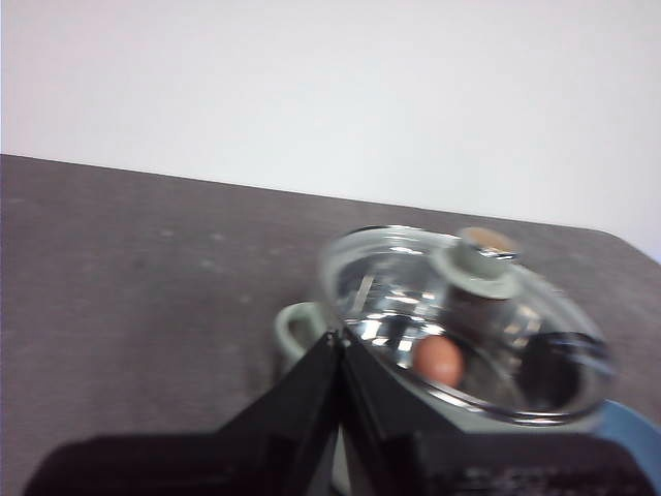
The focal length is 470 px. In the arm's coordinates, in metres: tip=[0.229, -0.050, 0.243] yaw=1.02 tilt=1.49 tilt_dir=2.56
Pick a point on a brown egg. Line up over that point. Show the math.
Brown egg: pixel (437, 355)
Spot straight below the gripper: below the image
Error right in the image: about 0.121 m
Error up in the image: about 0.204 m
Image right, in the arm's axes = (cos(yaw), sin(yaw)) = (cos(1.02), sin(1.02)) = (0.523, 0.852)
Image up, in the arm's axes = (-sin(yaw), cos(yaw)) = (-0.852, 0.523)
Move = error right * image right + error up * image up = 0.121 * (0.523, 0.852) + 0.204 * (-0.852, 0.523) = (-0.111, 0.210) m
New position = tip + move = (0.229, -0.050) + (-0.111, 0.210) = (0.118, 0.160) m
Length of the move = sqrt((-0.111)^2 + 0.210^2) = 0.238 m
Already lined up (within 0.02 m)? 0.238 >= 0.02, so no
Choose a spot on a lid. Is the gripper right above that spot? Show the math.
Lid: pixel (403, 284)
Spot straight below the gripper: below the image
Error right in the image: about 0.099 m
Error up in the image: about 0.291 m
Image right, in the arm's axes = (cos(yaw), sin(yaw)) = (cos(1.02), sin(1.02)) = (0.523, 0.852)
Image up, in the arm's axes = (-sin(yaw), cos(yaw)) = (-0.852, 0.523)
Move = error right * image right + error up * image up = 0.099 * (0.523, 0.852) + 0.291 * (-0.852, 0.523) = (-0.196, 0.237) m
New position = tip + move = (0.229, -0.050) + (-0.196, 0.237) = (0.033, 0.187) m
Length of the move = sqrt((-0.196)^2 + 0.237^2) = 0.308 m
Lined up (within 0.02 m)? 0.308 >= 0.02, so no
